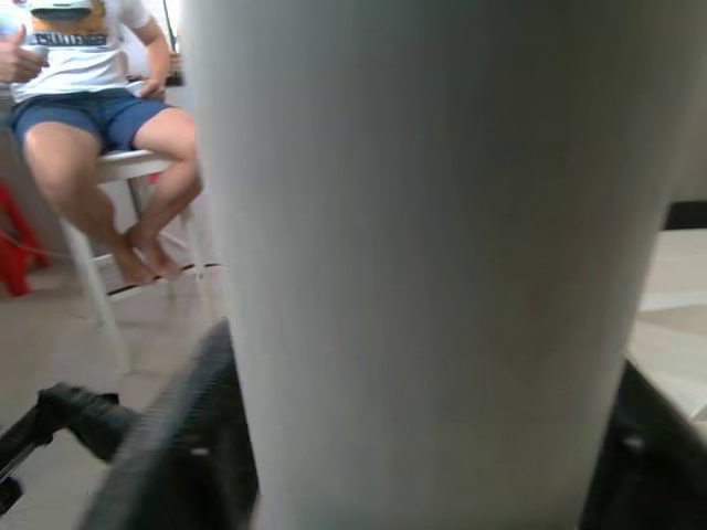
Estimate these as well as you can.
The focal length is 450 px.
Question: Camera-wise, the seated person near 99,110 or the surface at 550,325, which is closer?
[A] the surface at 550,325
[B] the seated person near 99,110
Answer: A

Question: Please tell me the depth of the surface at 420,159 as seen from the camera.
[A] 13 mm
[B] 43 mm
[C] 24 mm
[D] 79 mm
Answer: B

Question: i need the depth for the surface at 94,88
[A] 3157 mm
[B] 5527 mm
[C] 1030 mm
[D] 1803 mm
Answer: C

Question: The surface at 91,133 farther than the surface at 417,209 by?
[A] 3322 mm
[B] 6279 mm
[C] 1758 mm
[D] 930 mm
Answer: D

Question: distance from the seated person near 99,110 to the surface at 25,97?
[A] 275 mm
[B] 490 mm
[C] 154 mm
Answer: C

